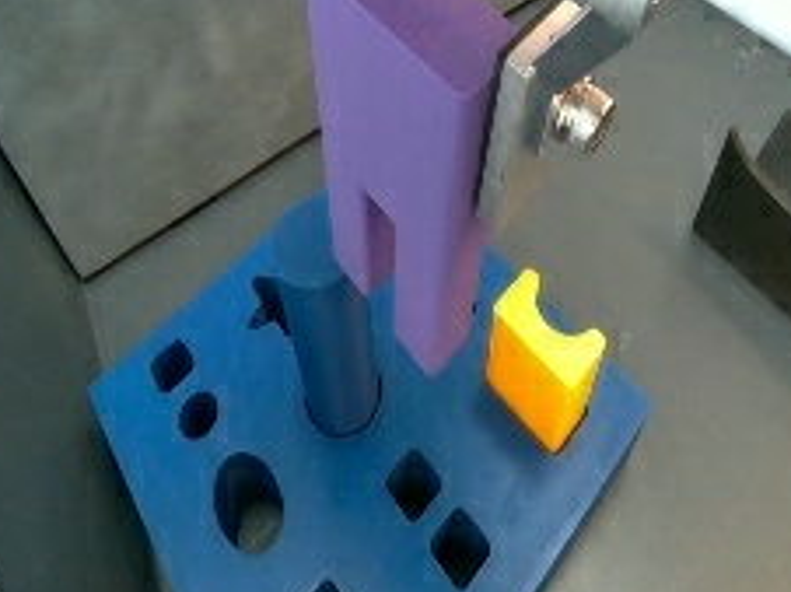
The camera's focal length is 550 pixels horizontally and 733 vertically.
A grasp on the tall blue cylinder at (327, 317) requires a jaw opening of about 3.8 cm.
